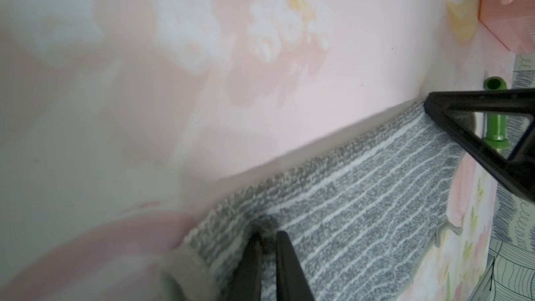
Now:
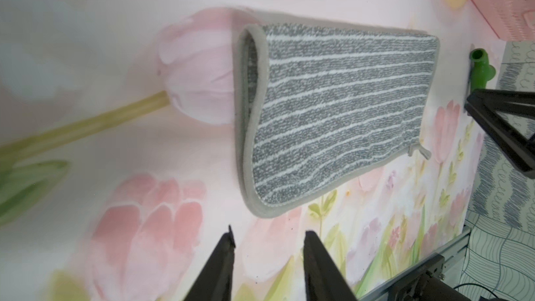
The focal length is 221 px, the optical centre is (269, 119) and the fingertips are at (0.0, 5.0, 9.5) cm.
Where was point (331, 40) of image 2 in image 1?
[319, 191]
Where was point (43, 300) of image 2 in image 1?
out of view
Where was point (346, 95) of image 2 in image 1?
[357, 232]
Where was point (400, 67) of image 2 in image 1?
[421, 154]
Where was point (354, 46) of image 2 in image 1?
[356, 175]
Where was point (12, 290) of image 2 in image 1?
out of view
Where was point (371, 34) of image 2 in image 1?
[380, 141]
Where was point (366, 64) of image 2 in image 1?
[377, 178]
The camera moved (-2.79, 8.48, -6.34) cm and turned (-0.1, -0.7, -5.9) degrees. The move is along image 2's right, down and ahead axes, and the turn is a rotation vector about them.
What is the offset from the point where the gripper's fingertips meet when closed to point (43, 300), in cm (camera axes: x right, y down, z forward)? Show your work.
Same point in image 1: out of view, so can't triangulate
Depth: about 10.1 cm
Right of the camera: about -10.4 cm
Down from the camera: about 7.8 cm
From the fingertips = (right, down, depth) - fingertips = (-10.4, 7.8, 10.1) - (0.0, 5.0, 9.5) = (-10.4, 2.8, 0.6) cm
Between the fingers? no
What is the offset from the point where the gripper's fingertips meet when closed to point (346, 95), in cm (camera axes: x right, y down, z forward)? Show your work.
Same point in image 1: (357, 232)
Lens distortion: small
Without the rotation = (357, 232) rotated by (0.1, 0.7, 5.9) degrees = (348, 241)
Disparity in y = 241 - 95 = 146 px
Pixels from centre = 241 - 119 = 122 px
Depth = (focal length * move down - pixels from centre * move ahead) / disparity = (221 * 8.48 - 122 * (-6.34)) / 146 = (1874.08 - (-773.48)) / 146 = 2647.56 / 146 = 18.1 cm
Right of the camera = (x - centre x) * depth / focal length = (346 - 269) * 18.1 / 221 = 6.3 cm
Down from the camera = (y - centre y) * depth / focal length = (95 - 119) * 18.1 / 221 = -2.0 cm
From the fingertips = (right, down, depth) - fingertips = (6.3, -2.0, 18.1) - (0.0, 5.0, 9.5) = (6.3, -7.0, 8.6) cm
Between the fingers? no
